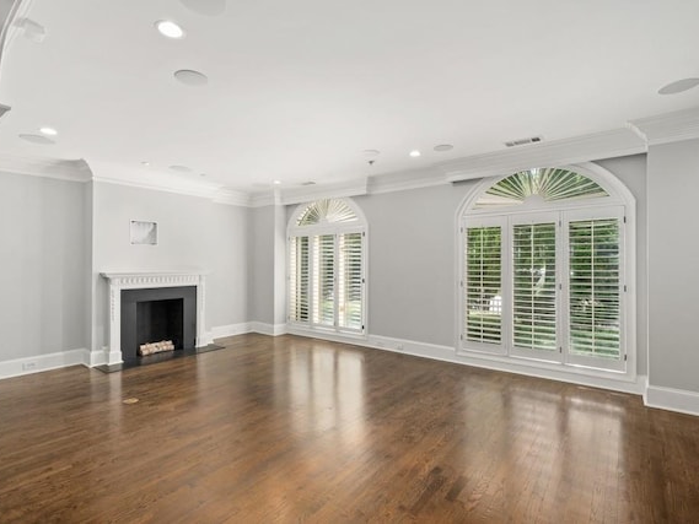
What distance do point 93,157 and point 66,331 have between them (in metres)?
2.45

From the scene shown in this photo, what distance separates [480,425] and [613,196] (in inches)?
116

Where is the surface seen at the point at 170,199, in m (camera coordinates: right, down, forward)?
(-2.97, -1.04, 6.24)

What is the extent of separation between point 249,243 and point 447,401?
5195 mm

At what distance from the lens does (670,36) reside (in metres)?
2.28

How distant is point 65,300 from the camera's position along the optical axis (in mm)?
5294

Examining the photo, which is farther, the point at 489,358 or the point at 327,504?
the point at 489,358

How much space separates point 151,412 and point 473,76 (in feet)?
13.4

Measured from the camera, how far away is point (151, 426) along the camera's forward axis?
3.32 m

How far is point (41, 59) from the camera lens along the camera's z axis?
8.32 feet

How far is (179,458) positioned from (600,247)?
465 centimetres

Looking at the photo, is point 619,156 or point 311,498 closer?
point 311,498

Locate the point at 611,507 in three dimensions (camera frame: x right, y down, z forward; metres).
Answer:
(1.55, 1.45, 2.19)

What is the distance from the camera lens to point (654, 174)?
146 inches

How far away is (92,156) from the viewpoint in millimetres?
4853

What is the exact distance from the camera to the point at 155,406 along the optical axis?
12.4 ft

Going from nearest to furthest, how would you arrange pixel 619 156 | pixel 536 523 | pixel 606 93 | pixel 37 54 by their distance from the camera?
1. pixel 536 523
2. pixel 37 54
3. pixel 606 93
4. pixel 619 156

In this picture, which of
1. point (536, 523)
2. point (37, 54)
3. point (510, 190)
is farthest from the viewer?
point (510, 190)

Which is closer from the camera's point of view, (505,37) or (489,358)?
(505,37)

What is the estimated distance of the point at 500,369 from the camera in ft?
16.1

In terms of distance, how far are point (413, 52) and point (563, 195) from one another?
3.01m

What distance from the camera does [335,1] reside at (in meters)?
2.00

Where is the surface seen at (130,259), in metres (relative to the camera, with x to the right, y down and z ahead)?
(-3.32, -0.04, 5.73)
